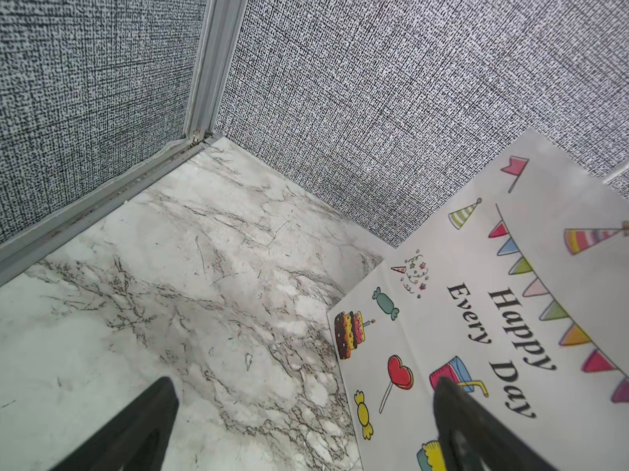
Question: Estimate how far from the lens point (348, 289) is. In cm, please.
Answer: The camera is 39.7 centimetres from point (348, 289).

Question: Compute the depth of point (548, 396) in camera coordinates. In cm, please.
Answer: Its depth is about 15.6 centimetres.

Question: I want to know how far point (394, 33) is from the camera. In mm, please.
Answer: Maybe 405 millimetres.

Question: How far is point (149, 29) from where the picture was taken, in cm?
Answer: Roughly 30.3 centimetres from the viewpoint.

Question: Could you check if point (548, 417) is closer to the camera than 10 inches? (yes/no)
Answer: Yes

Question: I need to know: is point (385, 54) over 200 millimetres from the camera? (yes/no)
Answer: Yes

